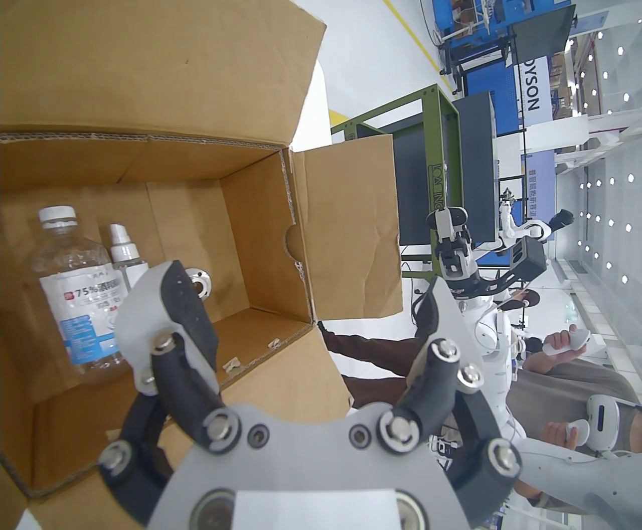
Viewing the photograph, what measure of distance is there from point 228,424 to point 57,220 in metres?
0.30

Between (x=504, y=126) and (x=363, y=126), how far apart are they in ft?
14.87

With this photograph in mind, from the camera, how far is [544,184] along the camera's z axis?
13.408 ft

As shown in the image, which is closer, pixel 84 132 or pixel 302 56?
pixel 84 132

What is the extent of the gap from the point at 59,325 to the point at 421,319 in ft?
1.00

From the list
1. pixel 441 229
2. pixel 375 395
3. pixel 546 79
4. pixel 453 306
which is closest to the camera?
pixel 453 306

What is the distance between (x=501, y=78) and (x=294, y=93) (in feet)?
17.87

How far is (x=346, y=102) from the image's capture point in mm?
1795

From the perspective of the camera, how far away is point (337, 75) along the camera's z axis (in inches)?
67.56

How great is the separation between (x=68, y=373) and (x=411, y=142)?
1.38m

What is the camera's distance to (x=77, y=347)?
21.3cm

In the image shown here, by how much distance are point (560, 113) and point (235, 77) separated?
20.292ft

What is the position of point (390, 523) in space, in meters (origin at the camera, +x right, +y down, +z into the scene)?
(0.015, 0.049, 0.042)

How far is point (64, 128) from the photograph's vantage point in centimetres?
14.0

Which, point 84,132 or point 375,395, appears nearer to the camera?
point 84,132

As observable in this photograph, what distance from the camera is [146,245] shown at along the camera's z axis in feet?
1.02

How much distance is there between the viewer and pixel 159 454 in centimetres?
6.9

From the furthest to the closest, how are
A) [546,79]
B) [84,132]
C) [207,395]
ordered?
1. [546,79]
2. [84,132]
3. [207,395]

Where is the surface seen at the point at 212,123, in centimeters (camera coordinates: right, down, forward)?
(-9.1, -13.2, 21.5)

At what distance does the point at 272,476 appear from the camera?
50mm

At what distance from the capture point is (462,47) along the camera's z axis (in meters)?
3.46

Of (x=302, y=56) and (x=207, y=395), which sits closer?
(x=207, y=395)

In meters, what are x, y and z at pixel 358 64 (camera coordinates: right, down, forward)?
(0.391, -1.696, 1.925)
